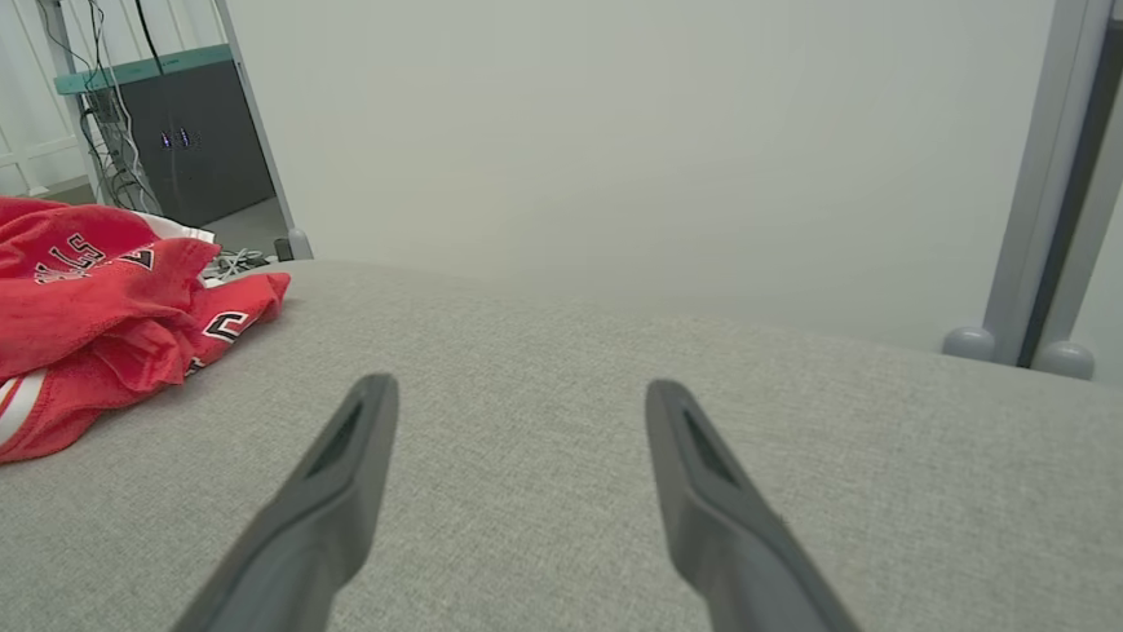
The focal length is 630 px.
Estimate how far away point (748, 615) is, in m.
0.07
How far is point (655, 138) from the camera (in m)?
0.63
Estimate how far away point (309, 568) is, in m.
0.07
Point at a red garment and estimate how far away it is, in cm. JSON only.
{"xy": [35, 312], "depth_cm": 31.2}
